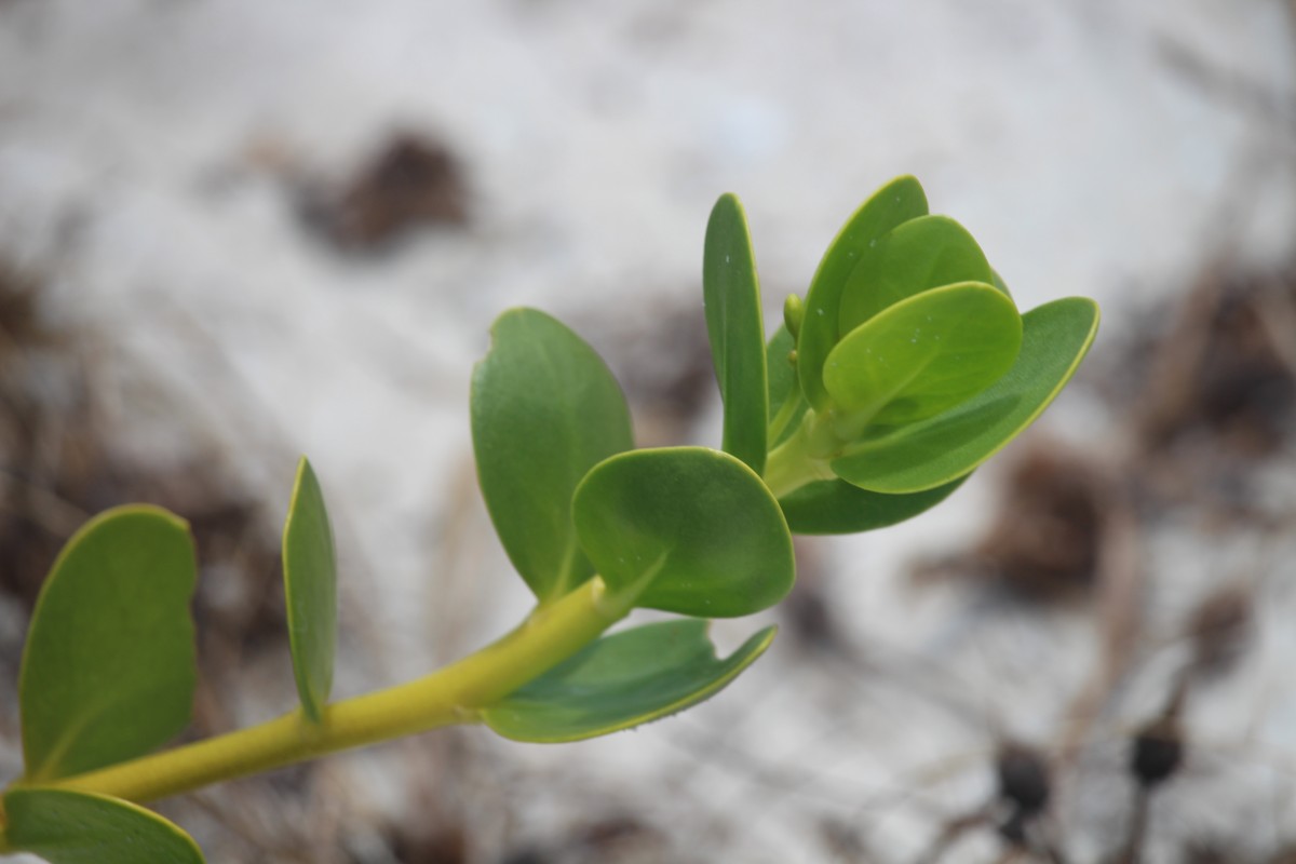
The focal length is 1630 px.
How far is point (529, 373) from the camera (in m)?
0.254
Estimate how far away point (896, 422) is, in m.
0.233
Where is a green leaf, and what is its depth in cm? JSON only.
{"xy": [542, 441], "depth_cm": 25.3}
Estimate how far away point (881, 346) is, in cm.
22.1
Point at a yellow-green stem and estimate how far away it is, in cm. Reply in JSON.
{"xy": [372, 712], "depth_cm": 23.5}
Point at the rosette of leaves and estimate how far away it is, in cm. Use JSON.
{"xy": [883, 363], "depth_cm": 22.3}
